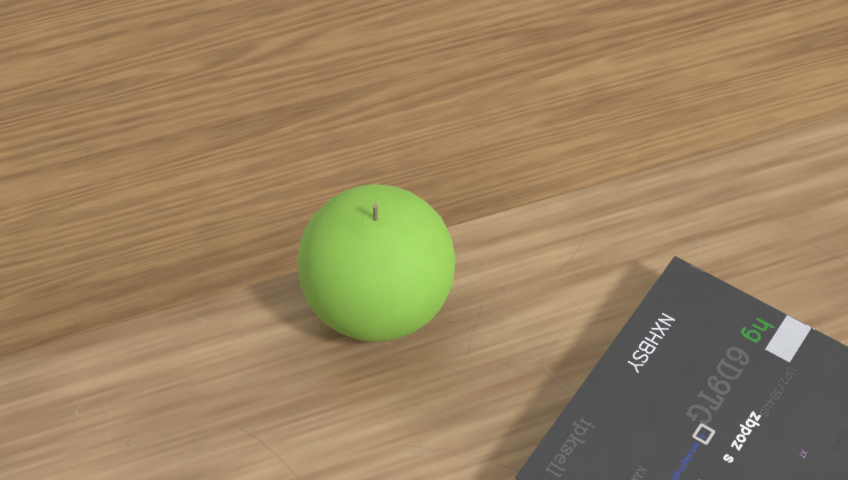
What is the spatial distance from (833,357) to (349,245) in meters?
0.241

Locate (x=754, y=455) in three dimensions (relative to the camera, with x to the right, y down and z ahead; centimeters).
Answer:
(15.3, 10.0, 68.5)

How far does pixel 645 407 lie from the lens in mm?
700

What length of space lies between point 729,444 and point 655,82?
1.475 meters

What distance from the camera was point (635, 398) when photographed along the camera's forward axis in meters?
0.703

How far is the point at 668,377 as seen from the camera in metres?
0.710

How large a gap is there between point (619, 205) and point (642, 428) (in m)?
0.157

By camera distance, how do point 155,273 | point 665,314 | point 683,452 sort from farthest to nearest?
point 155,273, point 665,314, point 683,452

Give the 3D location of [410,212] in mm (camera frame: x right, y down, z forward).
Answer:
(-7, -13, 714)

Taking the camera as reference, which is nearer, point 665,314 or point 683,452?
point 683,452

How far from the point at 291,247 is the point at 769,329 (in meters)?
1.252

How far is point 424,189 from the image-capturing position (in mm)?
1992

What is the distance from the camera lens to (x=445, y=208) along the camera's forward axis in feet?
6.474

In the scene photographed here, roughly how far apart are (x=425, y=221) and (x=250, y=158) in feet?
4.363

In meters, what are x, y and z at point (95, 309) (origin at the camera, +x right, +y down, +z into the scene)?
(-0.416, 0.088, 1.868)

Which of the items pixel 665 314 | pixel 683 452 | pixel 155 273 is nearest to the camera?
pixel 683 452

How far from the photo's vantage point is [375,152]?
2.030 meters

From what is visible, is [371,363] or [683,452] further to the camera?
[371,363]

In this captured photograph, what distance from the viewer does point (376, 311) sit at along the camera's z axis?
0.705 metres

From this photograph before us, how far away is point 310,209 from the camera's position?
1.969 meters

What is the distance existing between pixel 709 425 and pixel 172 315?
0.905 ft

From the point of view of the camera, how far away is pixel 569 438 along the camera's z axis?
689 millimetres

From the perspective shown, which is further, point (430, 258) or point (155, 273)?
point (155, 273)
